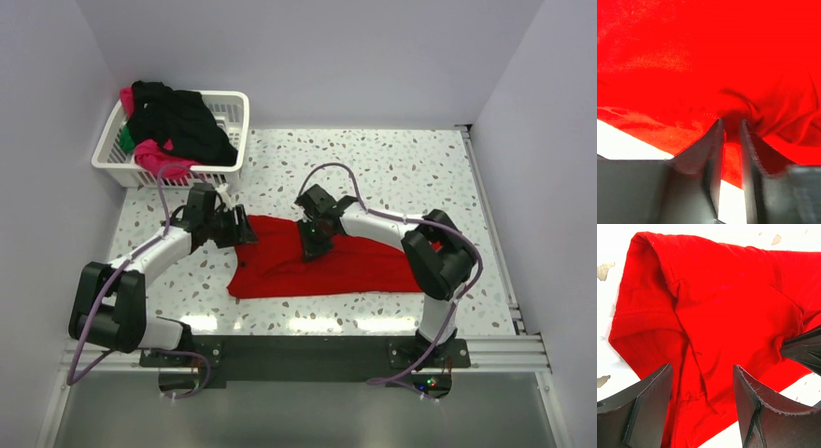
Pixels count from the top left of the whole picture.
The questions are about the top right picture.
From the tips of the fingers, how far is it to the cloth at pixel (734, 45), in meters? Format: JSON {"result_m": 0.055}
